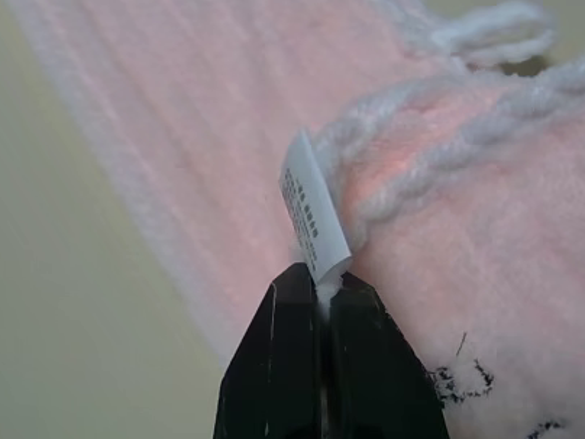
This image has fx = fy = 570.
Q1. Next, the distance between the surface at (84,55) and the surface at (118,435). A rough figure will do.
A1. 13 cm.

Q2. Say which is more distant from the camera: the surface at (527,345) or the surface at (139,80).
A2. The surface at (139,80).

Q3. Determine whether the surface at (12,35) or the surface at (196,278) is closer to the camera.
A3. The surface at (196,278).

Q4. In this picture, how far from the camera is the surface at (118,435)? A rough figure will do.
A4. 15 cm.

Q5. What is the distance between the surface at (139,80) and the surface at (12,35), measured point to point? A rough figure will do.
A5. 6 cm.

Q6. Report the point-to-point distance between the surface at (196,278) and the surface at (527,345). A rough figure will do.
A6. 9 cm.

